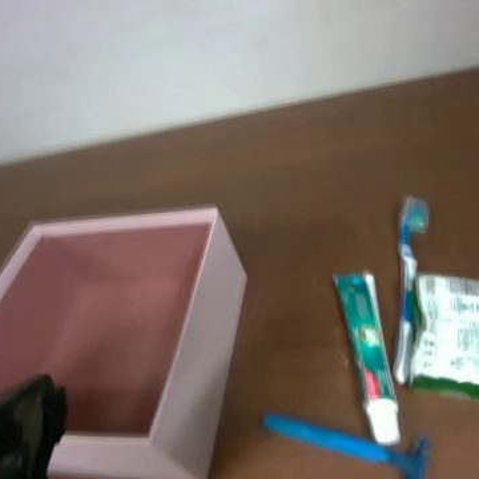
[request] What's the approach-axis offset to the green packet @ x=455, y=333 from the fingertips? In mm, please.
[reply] 175 millimetres ahead.
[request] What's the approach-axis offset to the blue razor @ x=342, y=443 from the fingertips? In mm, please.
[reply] 136 millimetres ahead.
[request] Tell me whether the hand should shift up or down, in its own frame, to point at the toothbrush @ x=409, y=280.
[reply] For pointing at the toothbrush @ x=409, y=280, the required vertical shift in the end effector's frame is down.
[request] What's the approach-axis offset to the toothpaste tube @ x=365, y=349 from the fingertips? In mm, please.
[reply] 185 millimetres ahead.
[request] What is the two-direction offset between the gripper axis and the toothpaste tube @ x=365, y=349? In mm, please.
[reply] You'd move 73 millimetres right and 136 millimetres down.
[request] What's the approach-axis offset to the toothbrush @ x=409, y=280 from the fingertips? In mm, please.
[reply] 247 millimetres ahead.
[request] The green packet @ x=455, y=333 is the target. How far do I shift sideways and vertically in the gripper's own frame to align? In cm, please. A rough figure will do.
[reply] The gripper should go 13 centimetres right and 11 centimetres down.
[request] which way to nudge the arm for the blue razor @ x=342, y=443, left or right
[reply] That's right.
